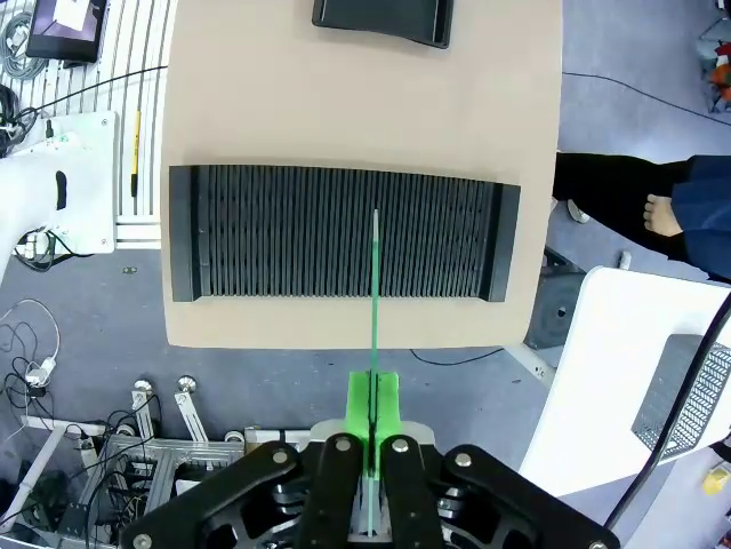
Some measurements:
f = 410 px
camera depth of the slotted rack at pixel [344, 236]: 55.2 centimeters.
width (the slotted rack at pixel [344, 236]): 17.6 centimeters.
